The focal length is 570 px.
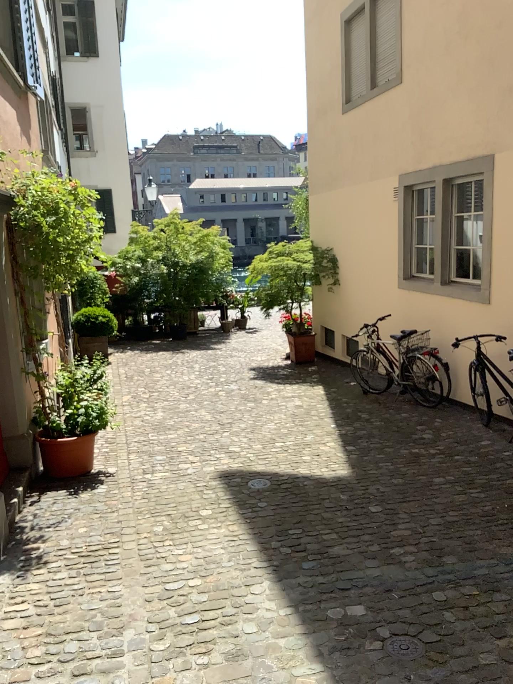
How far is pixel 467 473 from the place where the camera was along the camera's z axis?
15.2 ft

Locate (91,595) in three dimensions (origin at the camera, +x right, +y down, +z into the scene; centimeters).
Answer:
(-92, 140, 313)

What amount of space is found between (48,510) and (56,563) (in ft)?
2.66

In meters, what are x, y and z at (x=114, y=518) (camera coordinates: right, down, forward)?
(-1.01, 1.26, 4.03)

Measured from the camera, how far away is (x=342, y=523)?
3869 mm

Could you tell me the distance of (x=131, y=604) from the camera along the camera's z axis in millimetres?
3049

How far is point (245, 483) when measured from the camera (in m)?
4.57

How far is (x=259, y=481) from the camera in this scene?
462 centimetres

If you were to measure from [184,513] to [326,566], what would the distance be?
118 centimetres

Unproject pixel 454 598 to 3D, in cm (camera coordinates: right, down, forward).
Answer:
(102, 134, 296)

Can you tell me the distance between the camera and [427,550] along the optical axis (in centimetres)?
348

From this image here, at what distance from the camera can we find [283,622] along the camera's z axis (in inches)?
112

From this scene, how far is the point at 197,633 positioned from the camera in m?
2.78

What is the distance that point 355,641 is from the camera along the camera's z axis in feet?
8.75
